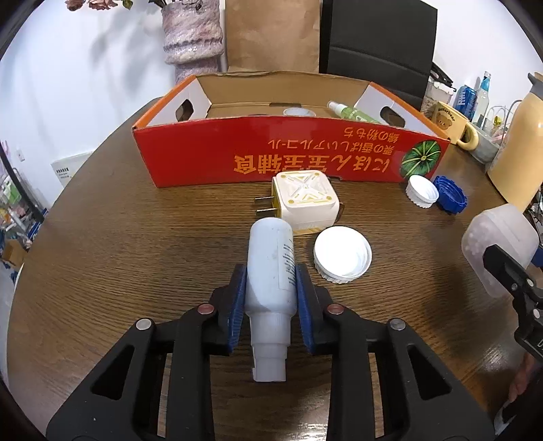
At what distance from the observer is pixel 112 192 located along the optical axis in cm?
18.9

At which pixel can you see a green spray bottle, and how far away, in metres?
[353, 113], 0.269 metres

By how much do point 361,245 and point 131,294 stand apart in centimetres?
16.7

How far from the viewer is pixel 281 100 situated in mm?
333

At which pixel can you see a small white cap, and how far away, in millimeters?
(422,190), 179 millimeters

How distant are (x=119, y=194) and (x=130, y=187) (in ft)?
0.05

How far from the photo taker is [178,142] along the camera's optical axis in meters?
0.15

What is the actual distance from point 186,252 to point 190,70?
0.39 metres

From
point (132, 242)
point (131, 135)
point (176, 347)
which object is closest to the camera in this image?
point (176, 347)

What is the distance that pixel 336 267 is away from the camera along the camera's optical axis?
123mm

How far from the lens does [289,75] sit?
0.30 m

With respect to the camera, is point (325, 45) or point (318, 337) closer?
point (318, 337)

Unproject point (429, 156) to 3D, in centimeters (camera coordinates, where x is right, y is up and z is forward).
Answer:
(17.6, 6.4, 17.4)

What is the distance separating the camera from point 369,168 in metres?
0.19

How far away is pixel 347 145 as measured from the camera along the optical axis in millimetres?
166

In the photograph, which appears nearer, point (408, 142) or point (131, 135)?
point (408, 142)

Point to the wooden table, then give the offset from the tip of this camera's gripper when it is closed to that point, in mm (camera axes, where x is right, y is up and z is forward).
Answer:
(118, 237), offset (-134, 15, 20)

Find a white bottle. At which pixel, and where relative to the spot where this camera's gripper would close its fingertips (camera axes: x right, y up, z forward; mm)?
[269, 271], offset (0, 7, -30)

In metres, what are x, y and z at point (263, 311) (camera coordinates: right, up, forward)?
(-0.003, -0.045, 0.090)

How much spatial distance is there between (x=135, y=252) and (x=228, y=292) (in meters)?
0.11

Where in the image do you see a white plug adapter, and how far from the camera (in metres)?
(305, 200), 0.137 metres

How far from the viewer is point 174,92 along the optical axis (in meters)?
0.21

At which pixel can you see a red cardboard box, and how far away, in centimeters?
(271, 156), 17.2 centimeters
